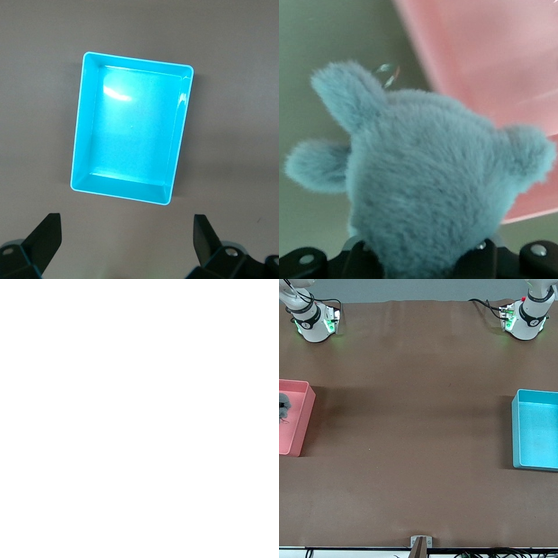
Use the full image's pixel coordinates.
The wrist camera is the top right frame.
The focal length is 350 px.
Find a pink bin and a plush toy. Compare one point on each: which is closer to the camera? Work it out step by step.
Pink bin: pixel (519, 7), depth ≈ 33.0 cm
Plush toy: pixel (429, 177), depth ≈ 10.8 cm
Depths: 10.8 < 33.0
Closer to the camera: plush toy
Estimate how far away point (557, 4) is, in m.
0.327
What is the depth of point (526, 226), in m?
0.470
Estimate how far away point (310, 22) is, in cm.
34.2
